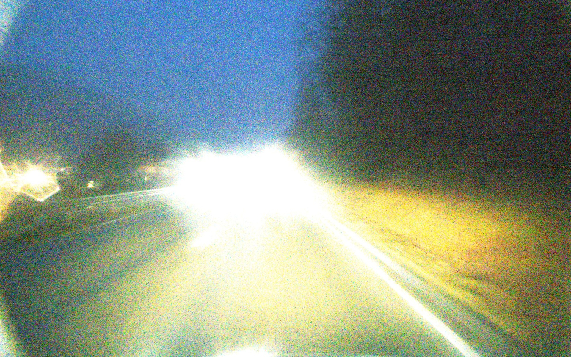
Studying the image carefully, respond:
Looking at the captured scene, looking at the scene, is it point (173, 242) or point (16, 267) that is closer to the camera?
point (16, 267)

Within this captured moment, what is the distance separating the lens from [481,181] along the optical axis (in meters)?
14.6

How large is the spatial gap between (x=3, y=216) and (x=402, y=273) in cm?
844

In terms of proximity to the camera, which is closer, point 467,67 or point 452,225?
point 452,225

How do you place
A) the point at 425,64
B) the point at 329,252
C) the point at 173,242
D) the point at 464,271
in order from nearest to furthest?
the point at 464,271 → the point at 329,252 → the point at 173,242 → the point at 425,64

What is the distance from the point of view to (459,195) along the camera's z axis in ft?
43.6

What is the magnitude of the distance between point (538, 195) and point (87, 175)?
148ft

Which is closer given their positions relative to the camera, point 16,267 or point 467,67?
point 16,267

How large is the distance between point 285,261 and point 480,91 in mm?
12790

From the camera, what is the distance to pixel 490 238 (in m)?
9.26

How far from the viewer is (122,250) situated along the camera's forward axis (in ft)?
32.2

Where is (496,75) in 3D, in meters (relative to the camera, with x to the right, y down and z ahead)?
(6.65, -3.07, 15.44)

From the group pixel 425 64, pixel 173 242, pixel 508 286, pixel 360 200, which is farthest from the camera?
pixel 360 200

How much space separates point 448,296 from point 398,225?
764 cm

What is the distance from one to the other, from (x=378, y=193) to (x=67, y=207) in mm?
13089

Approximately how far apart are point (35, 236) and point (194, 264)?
216 inches

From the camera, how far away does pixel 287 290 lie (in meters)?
6.73

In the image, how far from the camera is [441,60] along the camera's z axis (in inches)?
793

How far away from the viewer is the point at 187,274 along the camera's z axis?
7.45m

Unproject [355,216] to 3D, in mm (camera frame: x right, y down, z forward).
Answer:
(2349, 1402, 17310)

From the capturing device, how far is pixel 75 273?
7394mm

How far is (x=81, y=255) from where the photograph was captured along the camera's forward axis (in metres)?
8.94

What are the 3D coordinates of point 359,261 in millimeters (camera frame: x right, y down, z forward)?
(1252, 1479, 8714)
